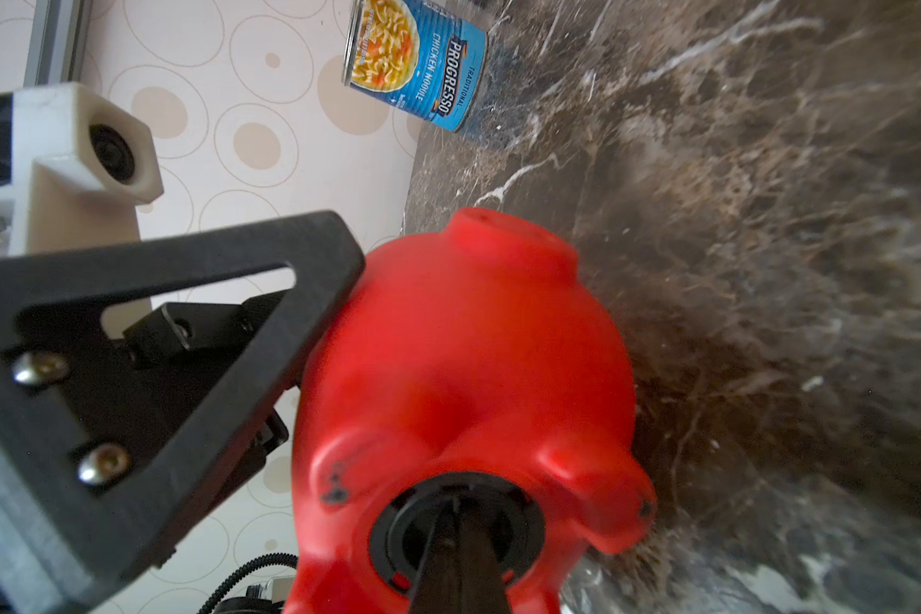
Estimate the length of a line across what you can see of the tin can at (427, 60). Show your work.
Physical span ≈ 11.0 cm
Opposite edges: (350, 26), (478, 83)
Apparent span = sqrt((478 - 350)^2 + (83 - 26)^2) = 140 px
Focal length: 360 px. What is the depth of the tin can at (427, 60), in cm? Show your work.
Depth = focal length * physical span / apparent span = 360 * 11.0 / 140 = 28.3 cm
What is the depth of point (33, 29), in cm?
39.4
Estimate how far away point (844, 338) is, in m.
0.078
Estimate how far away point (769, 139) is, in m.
0.098
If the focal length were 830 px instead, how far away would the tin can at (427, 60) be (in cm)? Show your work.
Depth = focal length * physical span / apparent span = 830 * 11.0 / 140 = 65.2 cm
